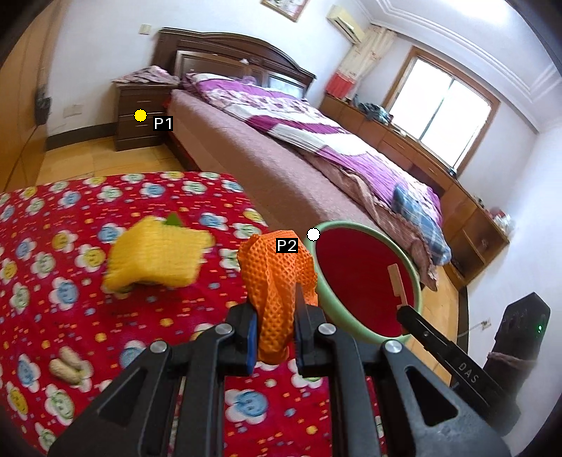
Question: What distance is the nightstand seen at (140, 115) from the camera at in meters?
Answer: Close to 1.160 metres.

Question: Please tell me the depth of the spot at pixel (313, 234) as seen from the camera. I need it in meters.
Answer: It's about 0.330 metres away.

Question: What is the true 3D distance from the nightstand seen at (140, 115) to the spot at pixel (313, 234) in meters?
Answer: Around 1.584 metres.

